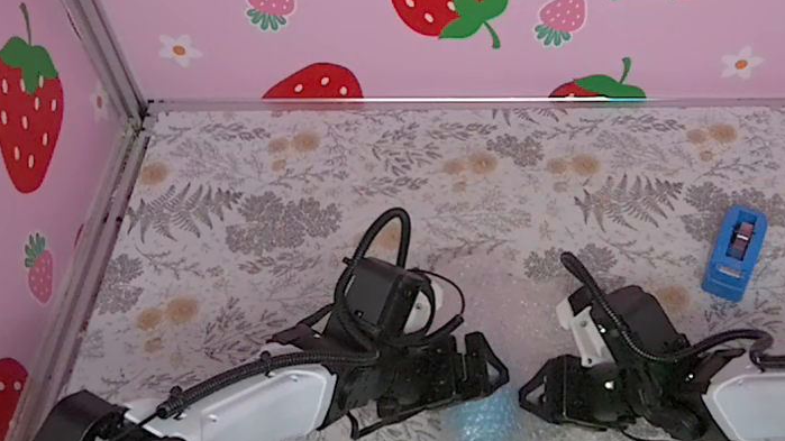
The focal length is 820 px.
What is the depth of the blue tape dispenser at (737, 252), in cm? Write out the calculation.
Edge pixels: (721, 298), (753, 206)
Actual span ≈ 12.8 cm
Span in the image = √((753 - 721)² + (298 - 206)²) = 97 px
Distance from the camera = focal length × actual span / span in the image = 820 × 12.8 / 97 = 108.2 cm
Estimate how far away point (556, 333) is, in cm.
98.9
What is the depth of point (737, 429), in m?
0.675
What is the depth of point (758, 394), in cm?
63.1
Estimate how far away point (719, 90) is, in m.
1.260
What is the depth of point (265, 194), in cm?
113.8
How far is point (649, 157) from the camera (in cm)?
118.2
